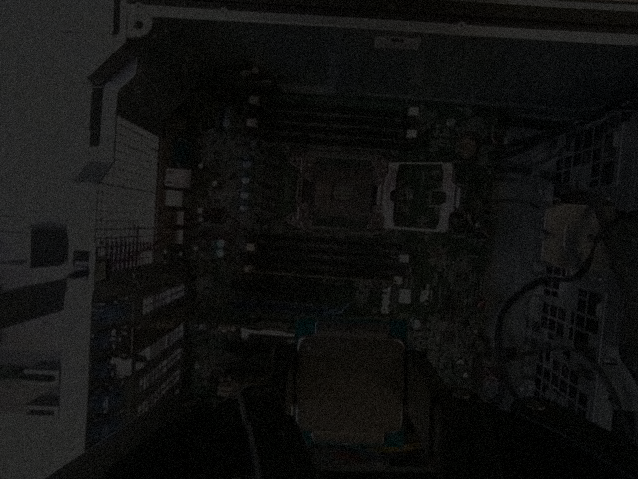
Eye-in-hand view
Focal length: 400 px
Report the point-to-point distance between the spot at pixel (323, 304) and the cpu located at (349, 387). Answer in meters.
about 0.227 metres
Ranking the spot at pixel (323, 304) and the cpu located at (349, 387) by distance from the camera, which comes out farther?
the spot at pixel (323, 304)
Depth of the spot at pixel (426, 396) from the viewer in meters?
about 0.123 metres
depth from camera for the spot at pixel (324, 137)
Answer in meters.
about 0.376 metres
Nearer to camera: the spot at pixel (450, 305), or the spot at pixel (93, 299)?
the spot at pixel (93, 299)
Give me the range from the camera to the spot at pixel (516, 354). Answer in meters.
about 0.377 metres
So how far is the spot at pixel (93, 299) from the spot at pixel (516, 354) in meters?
about 0.363 metres
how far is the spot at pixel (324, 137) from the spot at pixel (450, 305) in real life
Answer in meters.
about 0.202 metres
